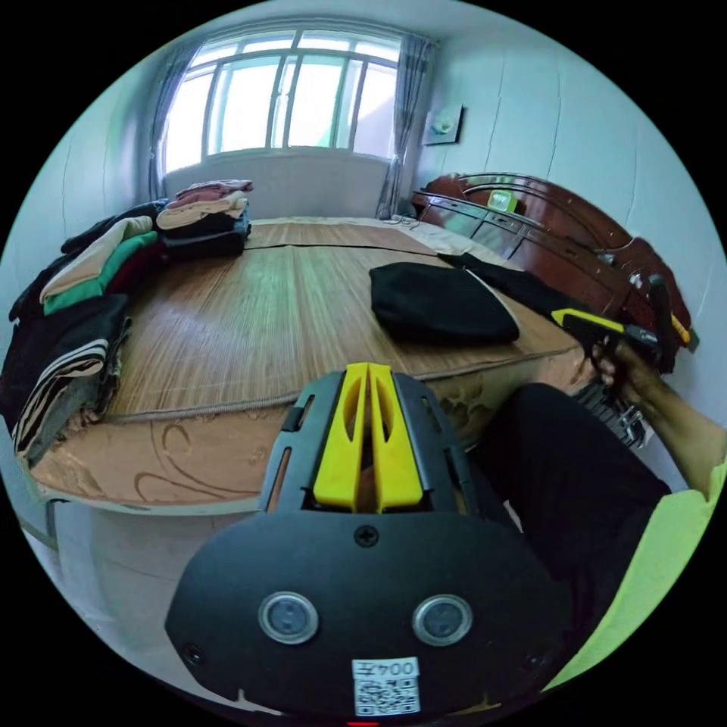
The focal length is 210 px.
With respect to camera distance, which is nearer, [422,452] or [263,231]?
[422,452]

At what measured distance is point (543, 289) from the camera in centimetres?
77.9

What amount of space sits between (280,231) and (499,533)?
1406 mm

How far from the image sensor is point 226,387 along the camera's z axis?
10.69 inches

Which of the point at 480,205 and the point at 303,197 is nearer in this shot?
the point at 480,205

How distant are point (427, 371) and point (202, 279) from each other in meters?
0.708

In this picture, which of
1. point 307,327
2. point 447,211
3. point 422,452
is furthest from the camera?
point 447,211

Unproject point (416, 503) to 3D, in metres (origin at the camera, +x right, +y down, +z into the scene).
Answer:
(0.016, 0.043, 0.061)

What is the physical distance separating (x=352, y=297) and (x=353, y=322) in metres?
0.117

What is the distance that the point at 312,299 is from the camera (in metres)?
0.481

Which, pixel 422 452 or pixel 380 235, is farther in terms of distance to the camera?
pixel 380 235

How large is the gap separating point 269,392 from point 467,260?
1147mm

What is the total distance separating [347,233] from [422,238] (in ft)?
1.864

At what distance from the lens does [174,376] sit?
0.865 ft

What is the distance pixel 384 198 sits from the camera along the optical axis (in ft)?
6.860

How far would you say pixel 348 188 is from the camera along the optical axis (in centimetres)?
193.9

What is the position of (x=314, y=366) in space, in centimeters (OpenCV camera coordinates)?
(-8.0, -0.8, 32.3)

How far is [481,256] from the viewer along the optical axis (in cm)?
107.4

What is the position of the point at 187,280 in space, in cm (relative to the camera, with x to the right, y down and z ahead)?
(-59.2, -29.9, 51.6)

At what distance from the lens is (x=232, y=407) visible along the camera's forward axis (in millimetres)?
250

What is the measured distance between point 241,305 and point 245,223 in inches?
22.79

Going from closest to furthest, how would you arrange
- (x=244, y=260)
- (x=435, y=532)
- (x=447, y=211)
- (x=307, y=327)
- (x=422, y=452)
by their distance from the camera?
(x=435, y=532) → (x=422, y=452) → (x=307, y=327) → (x=244, y=260) → (x=447, y=211)

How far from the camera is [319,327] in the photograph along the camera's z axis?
15.77 inches
